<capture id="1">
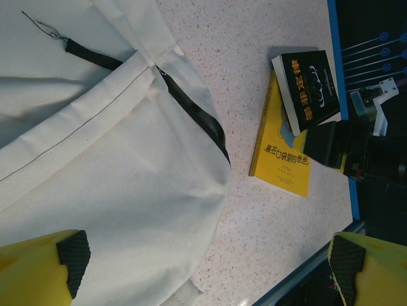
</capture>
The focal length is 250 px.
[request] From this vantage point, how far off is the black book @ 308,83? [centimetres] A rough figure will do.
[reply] The black book @ 308,83 sits about 48 centimetres away.
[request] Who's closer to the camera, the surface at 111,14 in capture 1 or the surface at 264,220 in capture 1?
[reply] Closer: the surface at 111,14 in capture 1
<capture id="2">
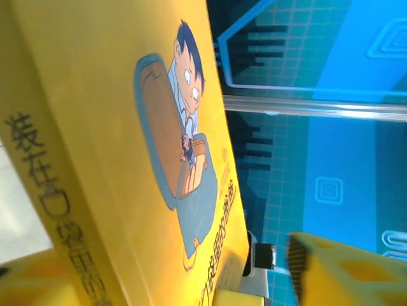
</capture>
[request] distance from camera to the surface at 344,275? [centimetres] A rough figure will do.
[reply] Depth: 6 centimetres.
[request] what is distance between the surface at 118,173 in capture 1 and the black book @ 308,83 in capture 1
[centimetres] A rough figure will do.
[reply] Roughly 40 centimetres.
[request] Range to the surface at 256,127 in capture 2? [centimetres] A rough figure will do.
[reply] Maybe 83 centimetres.
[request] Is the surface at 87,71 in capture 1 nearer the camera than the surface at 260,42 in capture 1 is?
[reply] Yes
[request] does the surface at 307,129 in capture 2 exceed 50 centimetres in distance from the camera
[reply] Yes
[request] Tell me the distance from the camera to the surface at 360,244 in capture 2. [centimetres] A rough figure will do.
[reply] About 68 centimetres.
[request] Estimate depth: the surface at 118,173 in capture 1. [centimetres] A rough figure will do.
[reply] Roughly 24 centimetres from the viewpoint.
